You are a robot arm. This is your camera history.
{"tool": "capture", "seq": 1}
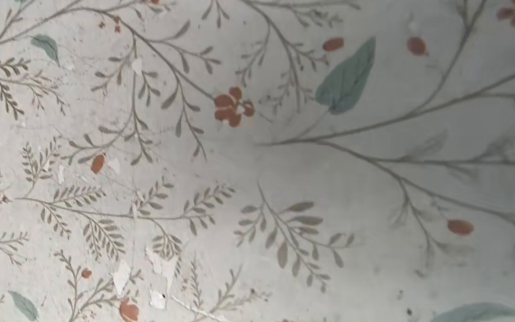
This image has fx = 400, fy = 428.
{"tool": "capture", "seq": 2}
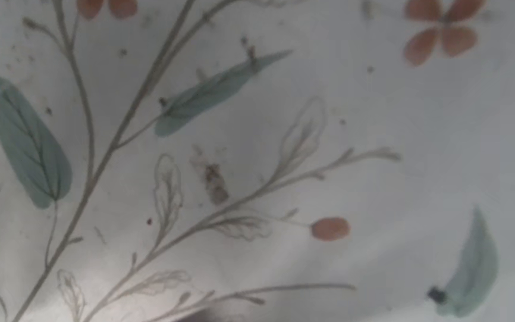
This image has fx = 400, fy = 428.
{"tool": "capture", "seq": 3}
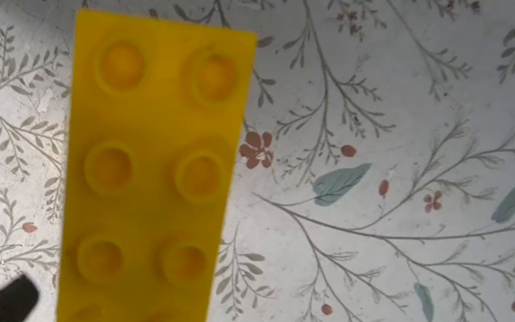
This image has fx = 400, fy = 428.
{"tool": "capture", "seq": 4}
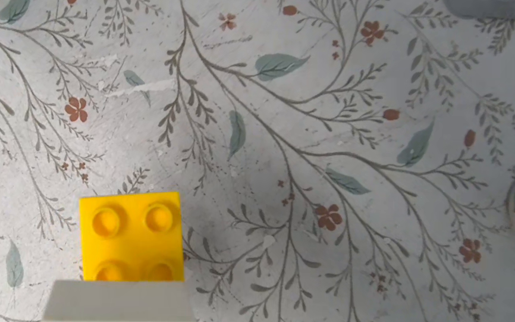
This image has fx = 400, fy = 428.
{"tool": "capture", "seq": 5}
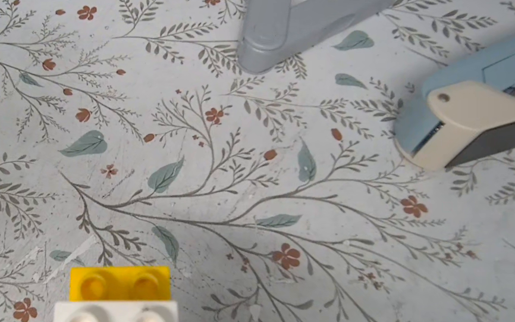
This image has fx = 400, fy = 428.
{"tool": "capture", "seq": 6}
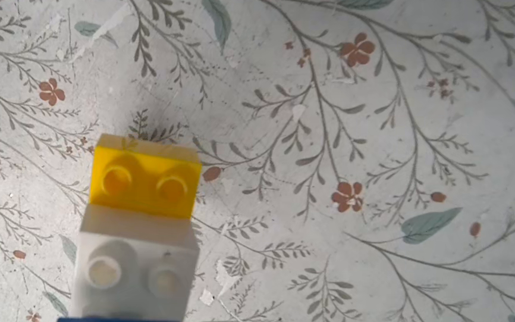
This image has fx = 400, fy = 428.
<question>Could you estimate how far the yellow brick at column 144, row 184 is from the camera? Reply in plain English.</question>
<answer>That's 114 mm.</answer>
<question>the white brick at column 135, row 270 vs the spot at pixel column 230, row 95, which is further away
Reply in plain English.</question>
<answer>Looks like the spot at pixel column 230, row 95.</answer>
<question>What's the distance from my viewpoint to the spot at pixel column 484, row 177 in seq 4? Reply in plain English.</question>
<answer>Approximately 305 mm.</answer>
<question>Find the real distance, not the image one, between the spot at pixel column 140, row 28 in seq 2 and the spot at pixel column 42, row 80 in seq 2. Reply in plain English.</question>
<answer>Somewhere around 23 mm.</answer>
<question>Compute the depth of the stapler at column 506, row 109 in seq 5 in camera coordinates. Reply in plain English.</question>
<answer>Estimated at 300 mm.</answer>
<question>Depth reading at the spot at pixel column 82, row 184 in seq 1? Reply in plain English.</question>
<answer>216 mm or so.</answer>
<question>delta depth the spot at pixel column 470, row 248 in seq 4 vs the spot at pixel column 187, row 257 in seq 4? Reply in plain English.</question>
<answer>Looks like 58 mm.</answer>
